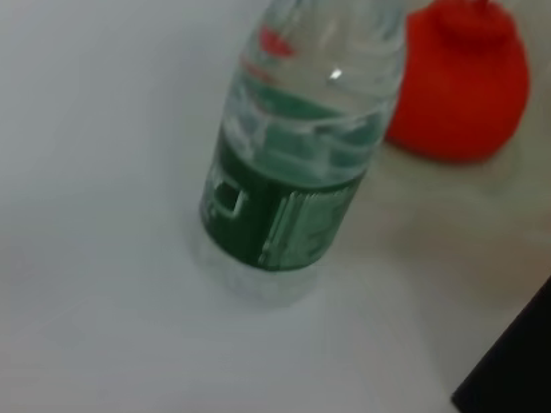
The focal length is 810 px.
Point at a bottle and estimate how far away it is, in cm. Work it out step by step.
Position in the image: (313, 90)
Opposite edges: (241, 57), (391, 112)
Apparent size = √((391 - 241)² + (112 - 57)²) = 160 px
True size ≈ 5.5 cm
Distance = focal length × true size / apparent size = 810 × 5.5 / 160 = 27.8 cm
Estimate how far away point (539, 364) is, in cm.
28.6
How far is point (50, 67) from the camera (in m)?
0.434
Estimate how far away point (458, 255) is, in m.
0.389
